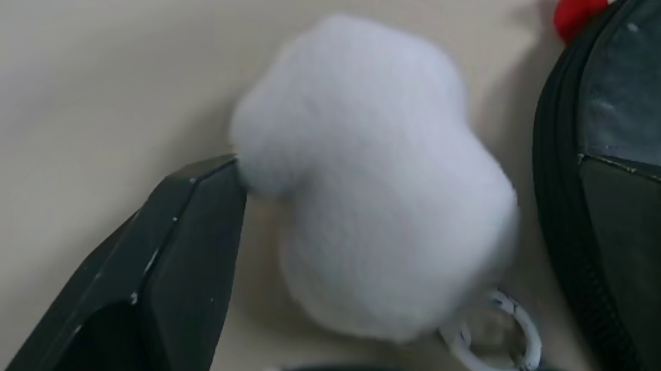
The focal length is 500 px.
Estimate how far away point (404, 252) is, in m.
0.09
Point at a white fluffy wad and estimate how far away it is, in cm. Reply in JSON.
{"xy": [353, 132], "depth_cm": 8.9}
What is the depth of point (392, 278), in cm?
8.6
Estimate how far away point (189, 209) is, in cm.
7.1
